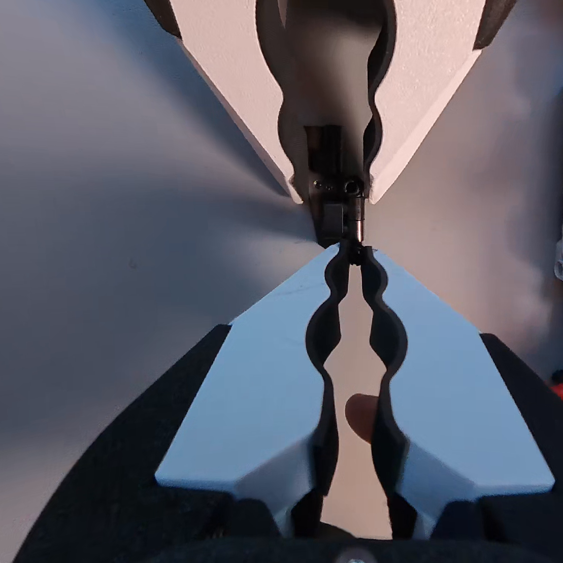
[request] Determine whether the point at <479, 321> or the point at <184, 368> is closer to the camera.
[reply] the point at <184, 368>
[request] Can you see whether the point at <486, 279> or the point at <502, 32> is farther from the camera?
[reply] the point at <486, 279>
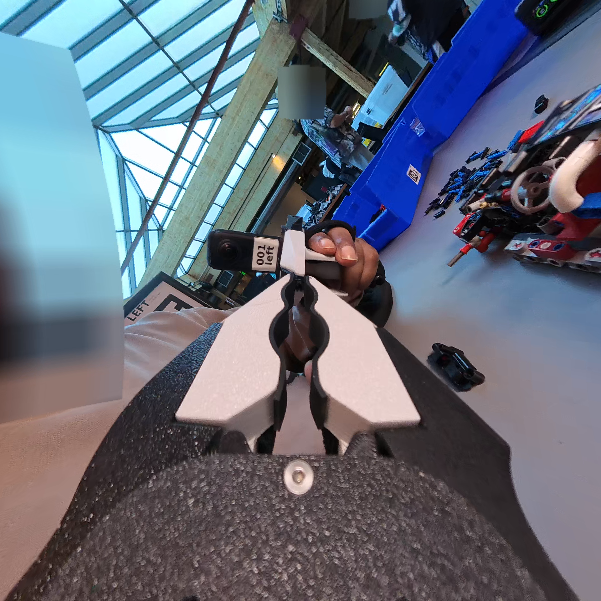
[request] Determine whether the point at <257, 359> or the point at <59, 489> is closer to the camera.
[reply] the point at <257, 359>
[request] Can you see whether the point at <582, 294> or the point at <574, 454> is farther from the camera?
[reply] the point at <582, 294>
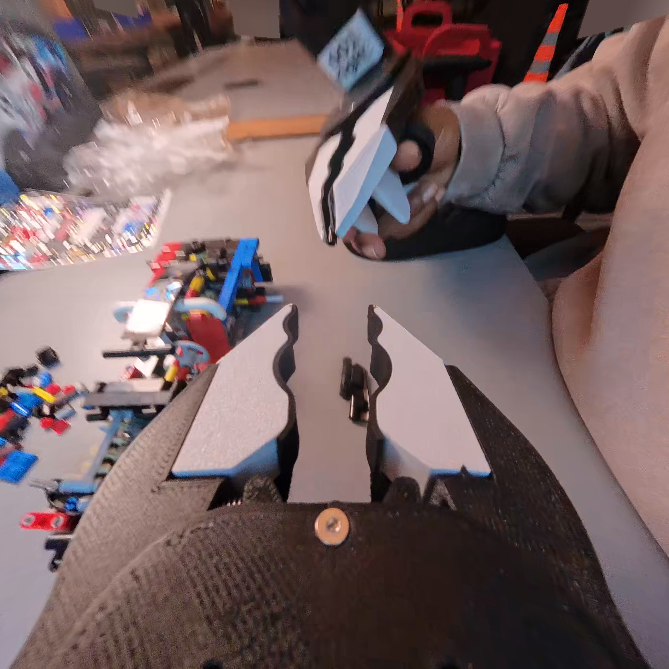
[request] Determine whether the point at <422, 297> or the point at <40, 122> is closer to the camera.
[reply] the point at <422, 297>
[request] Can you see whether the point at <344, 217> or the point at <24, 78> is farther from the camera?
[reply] the point at <24, 78>
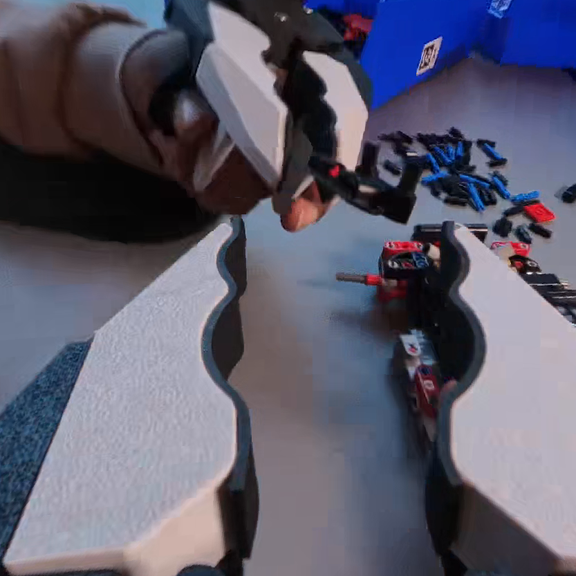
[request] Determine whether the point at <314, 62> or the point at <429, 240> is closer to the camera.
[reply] the point at <314, 62>
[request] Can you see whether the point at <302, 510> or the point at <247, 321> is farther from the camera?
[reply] the point at <247, 321>
